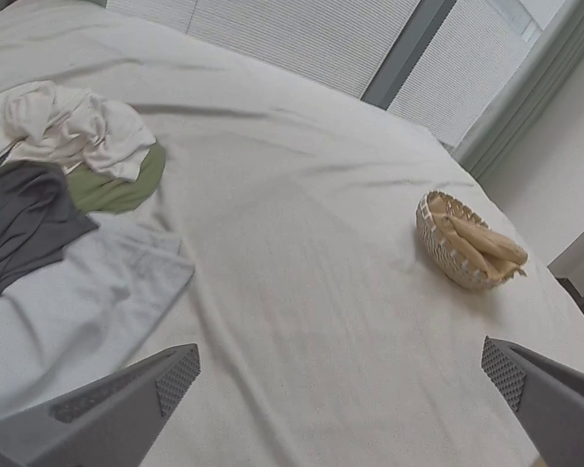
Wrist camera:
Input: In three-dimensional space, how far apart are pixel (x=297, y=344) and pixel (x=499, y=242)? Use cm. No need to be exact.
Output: Measured in 3D, the distance from pixel (x=297, y=344) to pixel (x=499, y=242) is 45 centimeters.
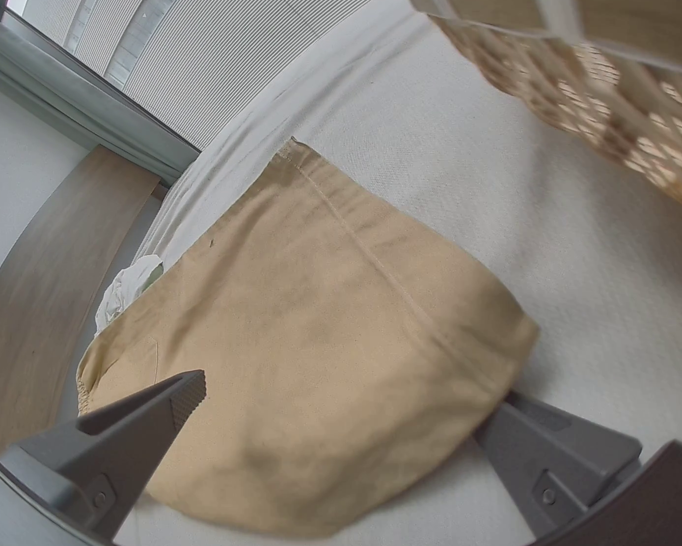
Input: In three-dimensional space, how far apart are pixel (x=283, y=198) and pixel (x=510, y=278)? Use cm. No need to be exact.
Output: Measured in 3D, the distance from pixel (x=283, y=198) to pixel (x=510, y=278) is 17 centimeters.
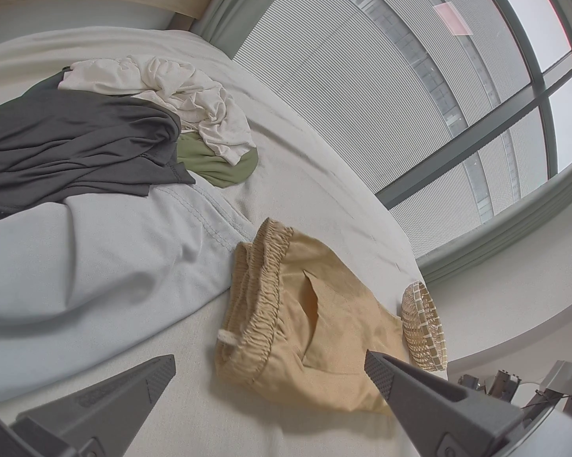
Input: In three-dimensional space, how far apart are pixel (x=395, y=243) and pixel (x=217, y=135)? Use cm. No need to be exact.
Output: Measured in 3D, the distance from pixel (x=395, y=243) to pixel (x=217, y=135) is 97 centimeters.
